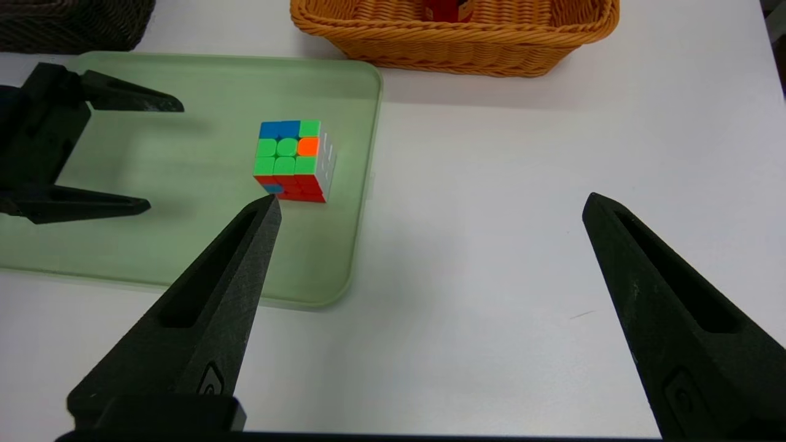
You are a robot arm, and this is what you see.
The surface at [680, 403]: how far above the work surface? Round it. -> 27cm
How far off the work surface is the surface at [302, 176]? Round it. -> 5cm
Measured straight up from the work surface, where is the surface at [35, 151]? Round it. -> 14cm
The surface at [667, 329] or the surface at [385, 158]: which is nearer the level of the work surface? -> the surface at [385, 158]
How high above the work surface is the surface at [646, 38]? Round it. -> 0cm
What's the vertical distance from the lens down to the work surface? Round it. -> 35cm
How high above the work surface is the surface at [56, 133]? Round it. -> 12cm
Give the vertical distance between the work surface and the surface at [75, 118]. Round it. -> 11cm
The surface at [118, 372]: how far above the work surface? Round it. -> 29cm
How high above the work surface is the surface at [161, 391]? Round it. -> 29cm
